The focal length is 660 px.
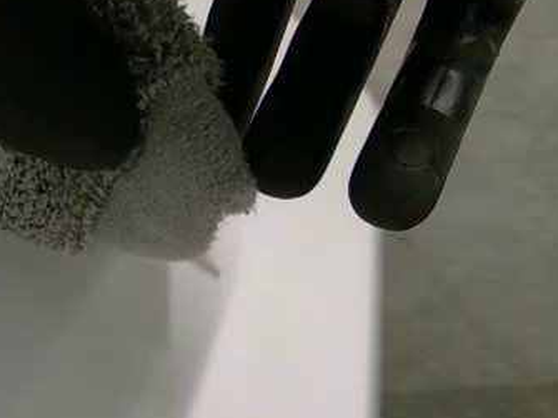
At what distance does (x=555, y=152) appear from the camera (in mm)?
672

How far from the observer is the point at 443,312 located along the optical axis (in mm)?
776

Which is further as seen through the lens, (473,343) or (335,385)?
(473,343)

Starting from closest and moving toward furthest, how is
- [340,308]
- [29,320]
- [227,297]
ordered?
[29,320]
[227,297]
[340,308]

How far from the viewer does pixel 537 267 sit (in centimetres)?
73.3

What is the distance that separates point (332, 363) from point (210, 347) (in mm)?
84

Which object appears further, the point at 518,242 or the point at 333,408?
the point at 518,242

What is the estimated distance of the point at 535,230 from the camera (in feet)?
2.34

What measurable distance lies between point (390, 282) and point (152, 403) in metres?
0.58

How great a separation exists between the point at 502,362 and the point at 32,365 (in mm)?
713

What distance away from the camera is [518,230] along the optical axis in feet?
2.35

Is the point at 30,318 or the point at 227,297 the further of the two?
the point at 227,297

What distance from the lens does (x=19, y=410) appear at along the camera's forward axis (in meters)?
0.16

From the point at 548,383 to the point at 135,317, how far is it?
0.70 meters

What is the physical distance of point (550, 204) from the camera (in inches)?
27.48

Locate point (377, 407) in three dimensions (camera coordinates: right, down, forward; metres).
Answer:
(0.123, 0.253, 0.860)

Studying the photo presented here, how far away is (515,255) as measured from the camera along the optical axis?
28.78 inches

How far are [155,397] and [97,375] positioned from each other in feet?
0.08

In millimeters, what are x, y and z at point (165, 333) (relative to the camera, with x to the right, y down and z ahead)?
(-40, 43, 225)

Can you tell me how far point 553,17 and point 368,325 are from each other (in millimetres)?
394

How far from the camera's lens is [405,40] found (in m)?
0.64

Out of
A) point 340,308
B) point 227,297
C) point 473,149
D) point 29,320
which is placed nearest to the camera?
point 29,320

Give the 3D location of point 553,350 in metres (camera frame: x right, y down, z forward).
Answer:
(0.304, 0.158, 0.779)
